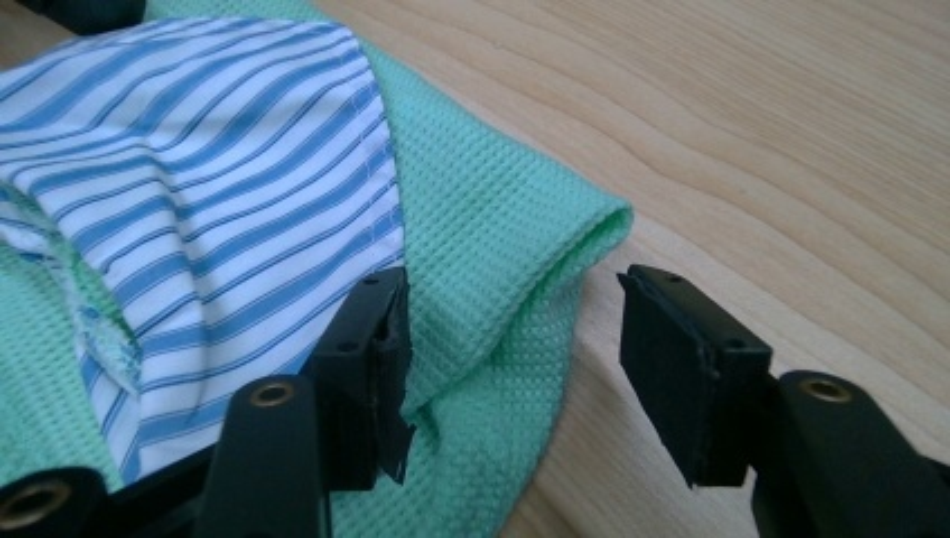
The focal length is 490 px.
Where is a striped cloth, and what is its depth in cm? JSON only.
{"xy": [196, 151], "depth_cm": 12.4}
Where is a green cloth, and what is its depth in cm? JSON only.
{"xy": [511, 225], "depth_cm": 9.6}
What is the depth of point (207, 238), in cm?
10.7
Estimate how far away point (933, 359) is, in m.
0.12
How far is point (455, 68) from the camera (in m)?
0.16
